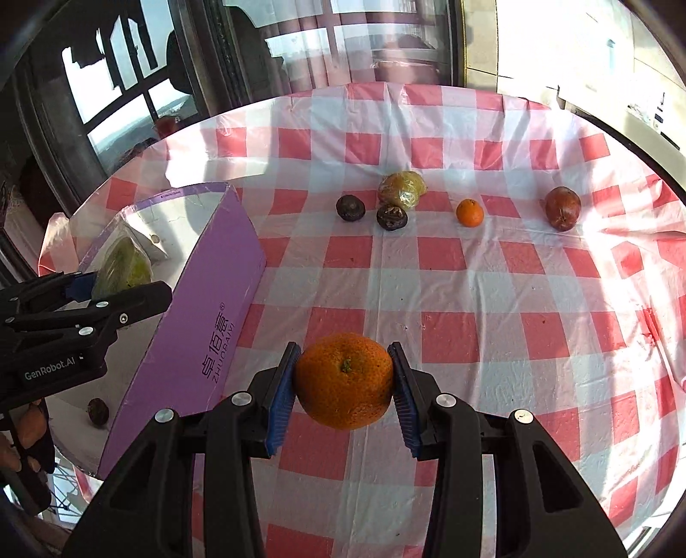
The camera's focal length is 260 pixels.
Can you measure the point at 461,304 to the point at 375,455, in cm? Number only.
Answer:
16.9
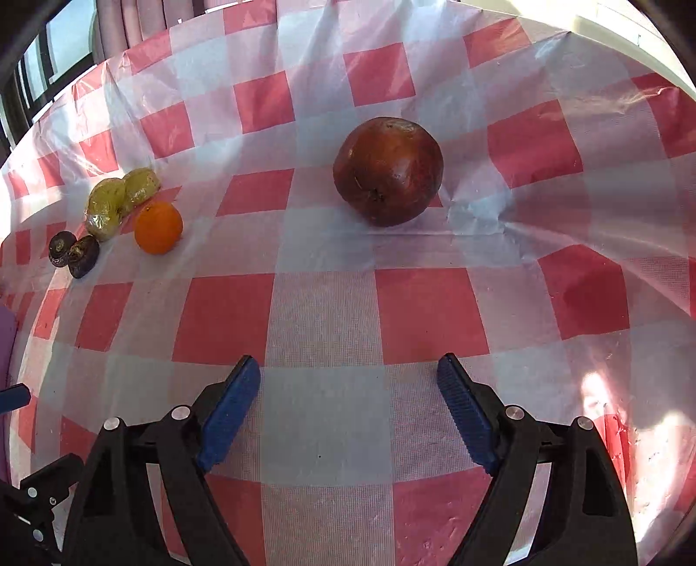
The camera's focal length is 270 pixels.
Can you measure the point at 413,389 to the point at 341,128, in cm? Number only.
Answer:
21.0
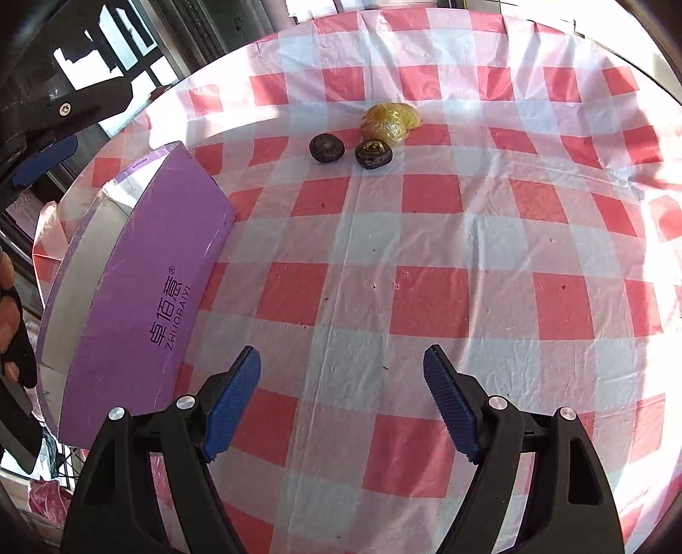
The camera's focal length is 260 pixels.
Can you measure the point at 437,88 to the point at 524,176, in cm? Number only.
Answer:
18.1
